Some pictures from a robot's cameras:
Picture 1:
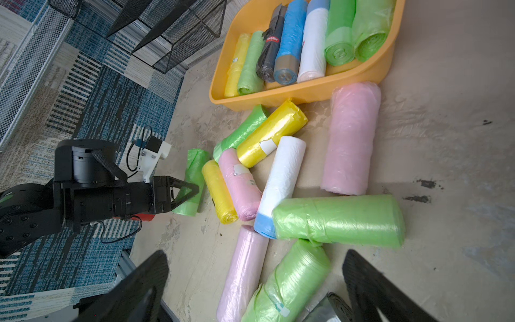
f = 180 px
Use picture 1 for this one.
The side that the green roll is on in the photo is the right.
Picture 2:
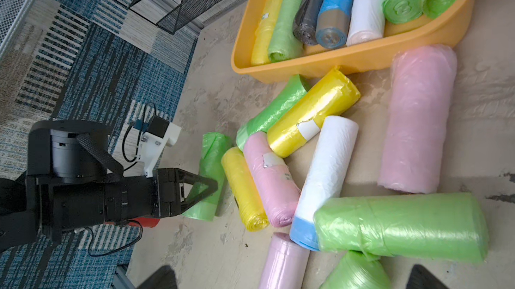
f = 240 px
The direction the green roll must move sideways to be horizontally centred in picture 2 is left.
